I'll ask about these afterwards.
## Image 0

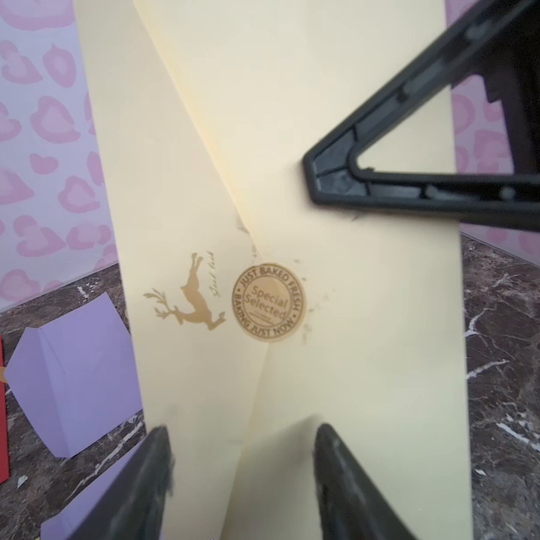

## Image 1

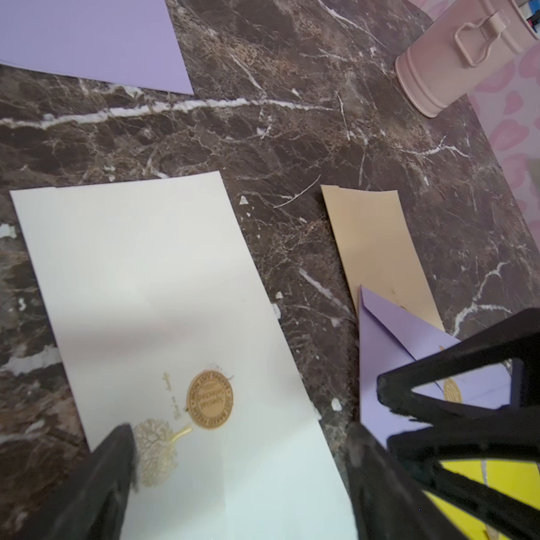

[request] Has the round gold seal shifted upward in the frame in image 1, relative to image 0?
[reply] no
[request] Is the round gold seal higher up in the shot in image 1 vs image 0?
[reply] no
